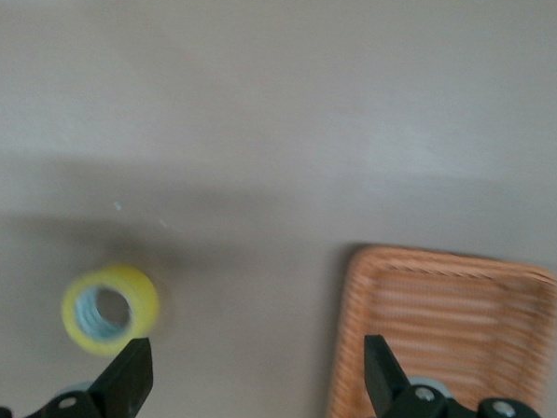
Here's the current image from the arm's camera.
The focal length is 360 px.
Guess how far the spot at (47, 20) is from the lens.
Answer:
46.7 centimeters
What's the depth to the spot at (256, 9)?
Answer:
45.3 centimeters
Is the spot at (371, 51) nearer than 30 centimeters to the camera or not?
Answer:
no
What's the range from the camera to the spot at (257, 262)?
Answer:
48.5 centimeters
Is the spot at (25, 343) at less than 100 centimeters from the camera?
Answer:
yes
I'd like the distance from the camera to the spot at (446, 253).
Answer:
47.1 centimeters
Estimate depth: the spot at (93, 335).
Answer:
46.6 centimeters
